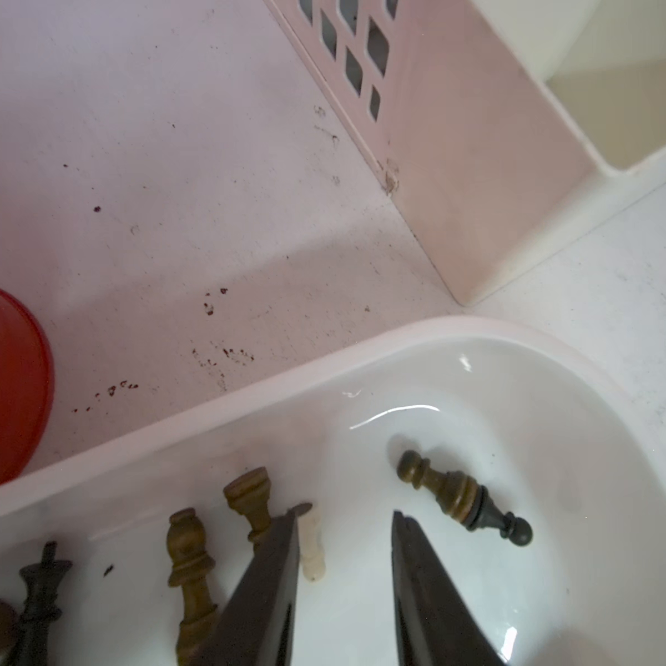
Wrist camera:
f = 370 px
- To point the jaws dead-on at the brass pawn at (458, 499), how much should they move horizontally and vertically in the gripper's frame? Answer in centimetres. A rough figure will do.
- It's 4 centimetres right and 2 centimetres down.
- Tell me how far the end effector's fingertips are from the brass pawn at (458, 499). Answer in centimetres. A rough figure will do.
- Estimated at 5 centimetres.
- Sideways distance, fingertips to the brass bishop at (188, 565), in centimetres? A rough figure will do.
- I'd say 5 centimetres left.
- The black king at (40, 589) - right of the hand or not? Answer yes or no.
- no
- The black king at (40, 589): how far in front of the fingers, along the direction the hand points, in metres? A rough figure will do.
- 0.01 metres from the fingertips.
